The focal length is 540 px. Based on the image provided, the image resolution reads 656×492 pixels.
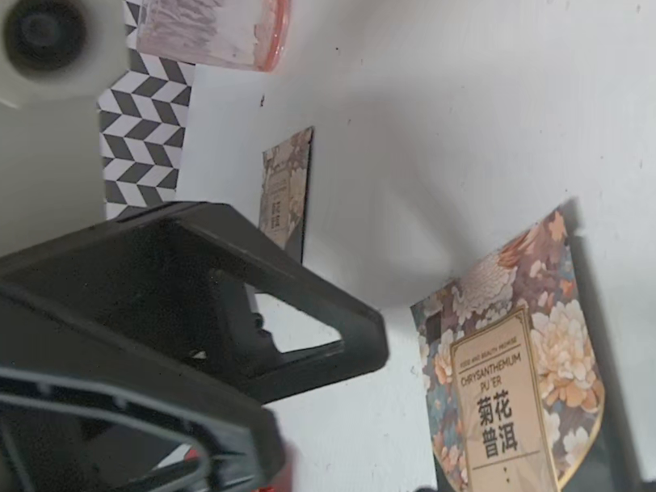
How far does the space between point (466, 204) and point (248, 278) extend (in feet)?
0.232

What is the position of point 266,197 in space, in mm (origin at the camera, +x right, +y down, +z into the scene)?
(-32, -27, 347)

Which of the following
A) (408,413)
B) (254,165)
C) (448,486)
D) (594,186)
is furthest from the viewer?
(254,165)

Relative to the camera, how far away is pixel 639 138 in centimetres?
11.2

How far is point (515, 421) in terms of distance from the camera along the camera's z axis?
145mm

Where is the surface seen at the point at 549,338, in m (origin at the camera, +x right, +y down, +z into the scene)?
(0.058, 0.024, 0.135)

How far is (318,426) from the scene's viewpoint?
25.6 centimetres

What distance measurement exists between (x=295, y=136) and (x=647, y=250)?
231 millimetres

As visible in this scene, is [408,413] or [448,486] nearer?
[448,486]

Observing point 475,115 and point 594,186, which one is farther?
point 475,115

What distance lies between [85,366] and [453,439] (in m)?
0.098

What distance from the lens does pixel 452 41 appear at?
0.186 metres

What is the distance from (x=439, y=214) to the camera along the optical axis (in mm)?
185

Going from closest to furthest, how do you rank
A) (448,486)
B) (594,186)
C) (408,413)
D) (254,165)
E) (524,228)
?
(594,186), (524,228), (448,486), (408,413), (254,165)

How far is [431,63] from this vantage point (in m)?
0.197

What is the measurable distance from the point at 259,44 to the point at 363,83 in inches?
5.93

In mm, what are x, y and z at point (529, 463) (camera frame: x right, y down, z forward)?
(53, 54, 140)

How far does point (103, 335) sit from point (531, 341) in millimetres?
104

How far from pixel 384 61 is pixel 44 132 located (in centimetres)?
12.0

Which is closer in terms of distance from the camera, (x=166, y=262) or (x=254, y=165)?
(x=166, y=262)

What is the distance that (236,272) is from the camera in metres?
0.185

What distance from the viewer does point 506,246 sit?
153mm

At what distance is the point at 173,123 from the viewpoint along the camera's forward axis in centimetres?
74.5
